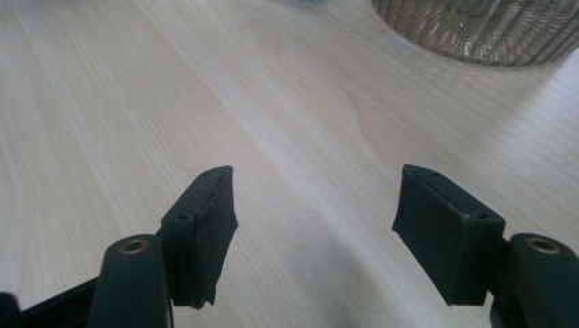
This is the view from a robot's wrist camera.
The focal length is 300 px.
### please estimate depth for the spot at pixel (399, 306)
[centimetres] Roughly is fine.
approximately 13 cm

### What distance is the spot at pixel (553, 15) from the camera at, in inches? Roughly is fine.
approximately 7 in

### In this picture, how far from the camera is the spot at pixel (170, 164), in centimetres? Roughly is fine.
approximately 16 cm

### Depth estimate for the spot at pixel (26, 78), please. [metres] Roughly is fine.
approximately 0.19 m

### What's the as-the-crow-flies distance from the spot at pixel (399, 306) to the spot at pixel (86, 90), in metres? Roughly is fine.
approximately 0.22 m

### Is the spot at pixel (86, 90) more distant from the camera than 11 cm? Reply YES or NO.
YES

